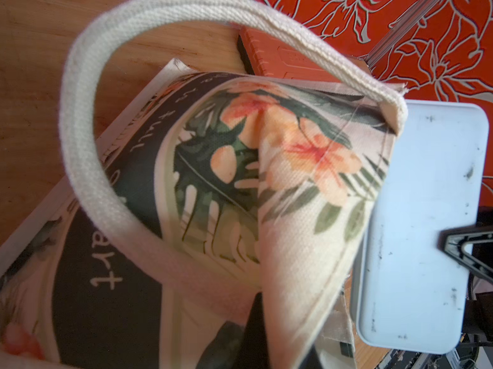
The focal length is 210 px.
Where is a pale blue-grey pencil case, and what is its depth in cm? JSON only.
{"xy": [426, 213], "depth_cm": 16.9}
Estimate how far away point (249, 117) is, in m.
0.116
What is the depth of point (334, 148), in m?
0.100
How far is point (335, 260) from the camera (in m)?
0.079
